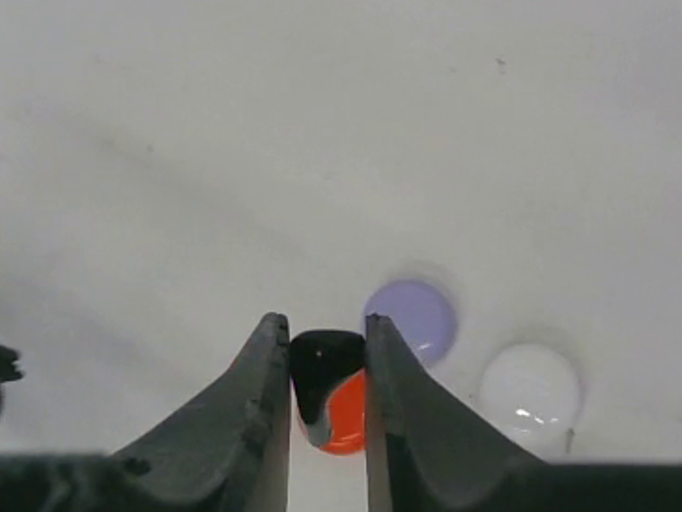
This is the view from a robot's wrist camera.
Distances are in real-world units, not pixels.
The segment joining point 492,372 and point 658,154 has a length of 6 in.
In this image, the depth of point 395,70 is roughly 18 in.
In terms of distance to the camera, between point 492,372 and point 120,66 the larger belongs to point 120,66.
